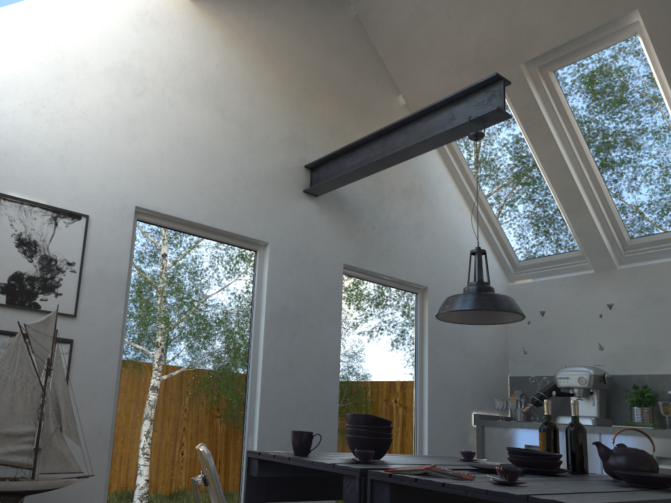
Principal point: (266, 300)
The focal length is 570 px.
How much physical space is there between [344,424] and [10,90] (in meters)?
3.04

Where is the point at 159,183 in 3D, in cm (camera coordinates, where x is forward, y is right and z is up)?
(351, -64, 72)

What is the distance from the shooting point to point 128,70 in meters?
3.49

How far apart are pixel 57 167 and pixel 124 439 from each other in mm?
1565

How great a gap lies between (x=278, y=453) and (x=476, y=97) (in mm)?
2176

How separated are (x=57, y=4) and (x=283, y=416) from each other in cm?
283

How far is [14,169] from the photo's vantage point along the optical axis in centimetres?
302

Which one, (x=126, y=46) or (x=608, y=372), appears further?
(x=608, y=372)

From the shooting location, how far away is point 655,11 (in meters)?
3.57

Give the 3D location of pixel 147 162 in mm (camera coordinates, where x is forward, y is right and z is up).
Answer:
(3481, -705, 840)

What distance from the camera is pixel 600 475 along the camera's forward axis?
8.94ft

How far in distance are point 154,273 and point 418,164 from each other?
8.93ft

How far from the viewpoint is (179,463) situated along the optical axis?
11.3 ft

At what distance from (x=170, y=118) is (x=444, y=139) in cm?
167

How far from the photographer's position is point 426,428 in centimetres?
466

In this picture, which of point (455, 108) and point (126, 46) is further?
point (126, 46)

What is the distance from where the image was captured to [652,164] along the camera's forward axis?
4285 millimetres

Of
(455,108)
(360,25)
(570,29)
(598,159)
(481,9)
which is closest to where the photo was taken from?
(455,108)

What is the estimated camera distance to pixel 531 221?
17.1 feet

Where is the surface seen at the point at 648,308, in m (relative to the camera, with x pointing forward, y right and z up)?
(4.54, 3.04, -0.07)

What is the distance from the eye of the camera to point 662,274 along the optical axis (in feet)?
14.8

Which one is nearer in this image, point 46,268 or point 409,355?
point 46,268

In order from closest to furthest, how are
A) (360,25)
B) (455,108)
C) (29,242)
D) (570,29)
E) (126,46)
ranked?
(29,242)
(455,108)
(126,46)
(570,29)
(360,25)
